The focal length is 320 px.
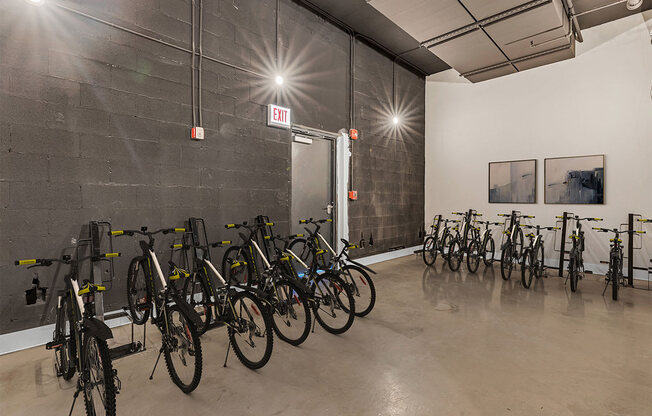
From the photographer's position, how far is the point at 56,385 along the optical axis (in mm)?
2057

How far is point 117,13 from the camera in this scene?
2941 millimetres

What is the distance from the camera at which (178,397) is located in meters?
1.92

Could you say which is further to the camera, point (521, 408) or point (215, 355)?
point (215, 355)

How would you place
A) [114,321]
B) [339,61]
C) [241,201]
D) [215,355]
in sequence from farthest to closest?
[339,61] → [241,201] → [114,321] → [215,355]

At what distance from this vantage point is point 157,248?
10.6 feet

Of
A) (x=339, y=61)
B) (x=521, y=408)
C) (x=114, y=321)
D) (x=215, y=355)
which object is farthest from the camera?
(x=339, y=61)

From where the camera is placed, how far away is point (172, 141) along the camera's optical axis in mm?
3303

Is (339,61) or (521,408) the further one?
(339,61)

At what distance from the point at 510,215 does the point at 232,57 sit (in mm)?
5130

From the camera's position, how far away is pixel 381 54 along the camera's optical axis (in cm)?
604

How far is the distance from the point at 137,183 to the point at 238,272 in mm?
1390

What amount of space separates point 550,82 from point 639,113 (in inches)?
52.0

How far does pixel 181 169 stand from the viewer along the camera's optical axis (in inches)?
133

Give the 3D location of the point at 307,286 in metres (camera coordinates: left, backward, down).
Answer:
(0.16, -2.73, 0.68)

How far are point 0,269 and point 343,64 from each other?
4915 mm

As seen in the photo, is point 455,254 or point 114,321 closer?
point 114,321

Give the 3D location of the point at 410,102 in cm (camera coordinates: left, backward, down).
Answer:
(-179, -675, -224)

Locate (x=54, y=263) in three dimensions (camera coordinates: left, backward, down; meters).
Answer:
(2.25, -2.63, 0.46)

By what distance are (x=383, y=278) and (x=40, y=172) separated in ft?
13.4

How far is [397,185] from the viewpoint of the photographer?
6.42 m

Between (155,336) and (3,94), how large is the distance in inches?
88.2

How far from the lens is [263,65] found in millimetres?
4117
